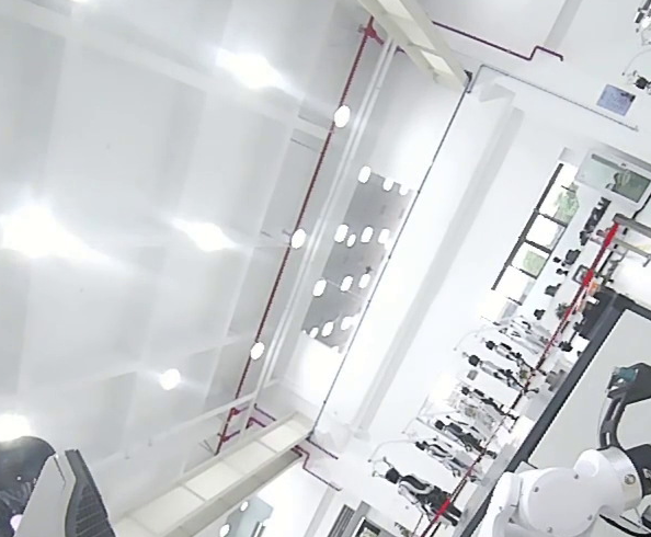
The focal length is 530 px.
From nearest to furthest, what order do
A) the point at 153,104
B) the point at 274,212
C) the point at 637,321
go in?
the point at 637,321, the point at 153,104, the point at 274,212

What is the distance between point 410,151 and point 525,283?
183.4cm

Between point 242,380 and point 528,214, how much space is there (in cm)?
335.3

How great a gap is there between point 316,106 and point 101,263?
2.347 meters

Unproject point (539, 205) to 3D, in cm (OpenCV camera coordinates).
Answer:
(219.0, -65.0, 535.0)

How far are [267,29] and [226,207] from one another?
1.321m

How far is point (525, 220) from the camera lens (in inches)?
213.88

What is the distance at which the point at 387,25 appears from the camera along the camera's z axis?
16.937 ft

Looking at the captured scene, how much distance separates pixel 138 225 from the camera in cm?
390.2

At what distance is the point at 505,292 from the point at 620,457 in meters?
5.260

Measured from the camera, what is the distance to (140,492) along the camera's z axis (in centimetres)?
486.5

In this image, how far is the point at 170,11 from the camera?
3.583 m

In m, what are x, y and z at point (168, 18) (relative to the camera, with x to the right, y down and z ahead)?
(-0.920, -1.527, 3.585)

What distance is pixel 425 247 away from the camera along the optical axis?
5.831 meters

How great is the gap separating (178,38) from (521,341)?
13.262 feet

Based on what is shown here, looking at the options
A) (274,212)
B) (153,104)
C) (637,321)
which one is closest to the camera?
(637,321)

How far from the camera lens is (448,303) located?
19.150 ft

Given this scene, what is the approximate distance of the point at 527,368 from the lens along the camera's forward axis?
528.6 cm

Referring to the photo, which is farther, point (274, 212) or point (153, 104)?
point (274, 212)

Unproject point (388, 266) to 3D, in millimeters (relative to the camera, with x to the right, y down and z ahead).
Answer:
(795, -55, 6035)

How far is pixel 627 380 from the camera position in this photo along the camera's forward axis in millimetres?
583

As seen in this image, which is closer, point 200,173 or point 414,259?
point 200,173

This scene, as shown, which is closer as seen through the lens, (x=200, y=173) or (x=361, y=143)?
(x=200, y=173)
